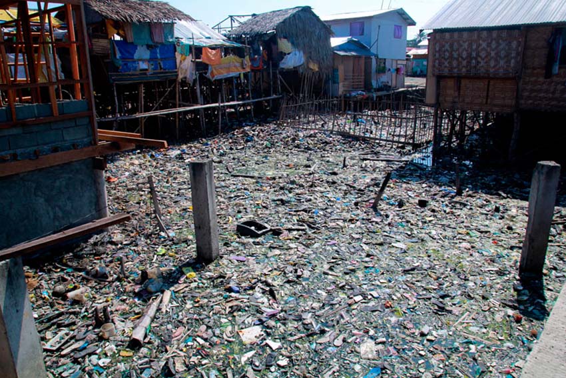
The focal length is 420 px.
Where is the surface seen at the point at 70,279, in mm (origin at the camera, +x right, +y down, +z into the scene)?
(-2950, 1260, 5910)

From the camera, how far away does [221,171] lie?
39.3 feet

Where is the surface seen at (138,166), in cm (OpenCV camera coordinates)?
(-423, -66, 1242)

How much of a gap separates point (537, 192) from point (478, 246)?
166cm

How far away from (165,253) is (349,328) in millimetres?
3224

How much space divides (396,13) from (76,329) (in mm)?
33044

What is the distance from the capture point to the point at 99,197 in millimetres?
7230

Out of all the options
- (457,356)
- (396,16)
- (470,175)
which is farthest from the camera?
(396,16)

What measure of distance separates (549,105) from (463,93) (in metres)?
2.32

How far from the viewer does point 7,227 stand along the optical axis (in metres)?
6.05

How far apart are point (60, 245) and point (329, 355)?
4.66m

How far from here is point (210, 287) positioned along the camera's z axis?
18.4ft

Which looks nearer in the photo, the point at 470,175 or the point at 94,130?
the point at 94,130

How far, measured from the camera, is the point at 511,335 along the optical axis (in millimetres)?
4664

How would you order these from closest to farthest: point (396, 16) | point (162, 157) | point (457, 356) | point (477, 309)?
point (457, 356) < point (477, 309) < point (162, 157) < point (396, 16)

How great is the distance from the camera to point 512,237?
23.8 feet

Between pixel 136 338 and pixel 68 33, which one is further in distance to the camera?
pixel 68 33

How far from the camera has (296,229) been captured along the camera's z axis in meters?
7.53

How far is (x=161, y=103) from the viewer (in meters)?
17.7

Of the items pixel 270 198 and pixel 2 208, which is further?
pixel 270 198

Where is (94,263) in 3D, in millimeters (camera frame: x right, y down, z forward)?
(-2841, 1112, 6395)

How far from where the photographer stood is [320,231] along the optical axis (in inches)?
294

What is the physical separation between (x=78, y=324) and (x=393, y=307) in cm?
372
